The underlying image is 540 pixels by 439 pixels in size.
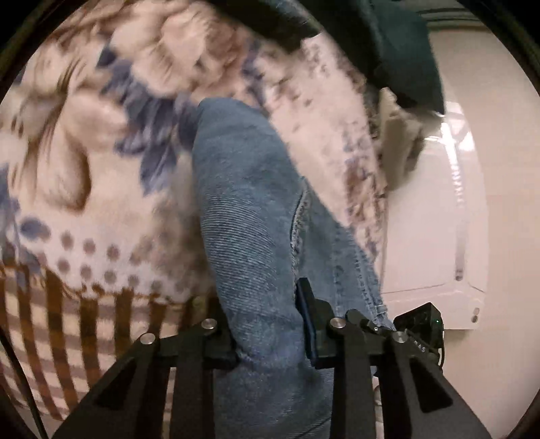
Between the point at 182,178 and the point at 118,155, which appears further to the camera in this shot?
the point at 182,178

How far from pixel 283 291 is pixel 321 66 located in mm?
473

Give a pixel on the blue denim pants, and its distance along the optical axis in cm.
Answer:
[249, 216], 9.7 cm

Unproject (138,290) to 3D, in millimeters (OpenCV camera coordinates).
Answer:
(-100, 47, 128)

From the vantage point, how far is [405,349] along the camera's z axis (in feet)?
0.192

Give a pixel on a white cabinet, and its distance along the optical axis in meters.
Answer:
(449, 202), 0.569 meters

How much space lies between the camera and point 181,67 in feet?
0.469

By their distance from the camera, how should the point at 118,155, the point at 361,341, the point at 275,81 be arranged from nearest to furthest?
1. the point at 361,341
2. the point at 118,155
3. the point at 275,81

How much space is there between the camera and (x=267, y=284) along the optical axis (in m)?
0.088

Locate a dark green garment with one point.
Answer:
[387, 44]

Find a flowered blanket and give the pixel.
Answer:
(84, 162)

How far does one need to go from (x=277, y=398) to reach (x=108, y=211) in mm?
154

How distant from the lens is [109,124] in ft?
0.346

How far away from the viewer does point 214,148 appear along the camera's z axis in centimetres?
11.5

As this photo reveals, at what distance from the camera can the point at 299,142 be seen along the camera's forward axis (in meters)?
0.281

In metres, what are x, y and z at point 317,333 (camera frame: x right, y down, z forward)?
(0.019, 0.045, 0.079)

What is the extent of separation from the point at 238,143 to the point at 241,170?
0.91 inches

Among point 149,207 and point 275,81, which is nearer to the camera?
point 149,207

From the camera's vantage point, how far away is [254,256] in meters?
0.090

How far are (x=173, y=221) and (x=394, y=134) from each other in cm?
64.0

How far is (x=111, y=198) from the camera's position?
0.114m
